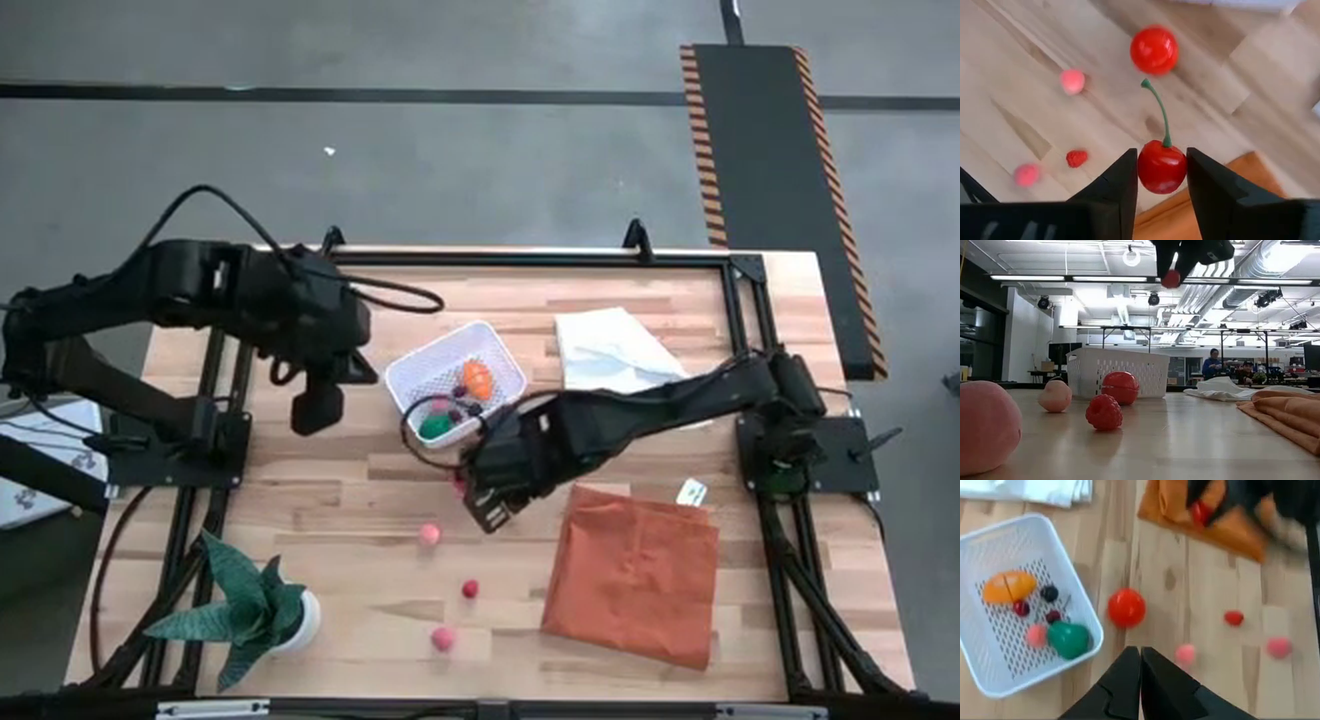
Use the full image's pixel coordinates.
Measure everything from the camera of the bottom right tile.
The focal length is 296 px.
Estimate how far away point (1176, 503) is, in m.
0.493
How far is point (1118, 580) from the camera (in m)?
0.453
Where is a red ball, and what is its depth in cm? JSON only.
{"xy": [1127, 608], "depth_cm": 40.6}
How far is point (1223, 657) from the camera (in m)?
0.444
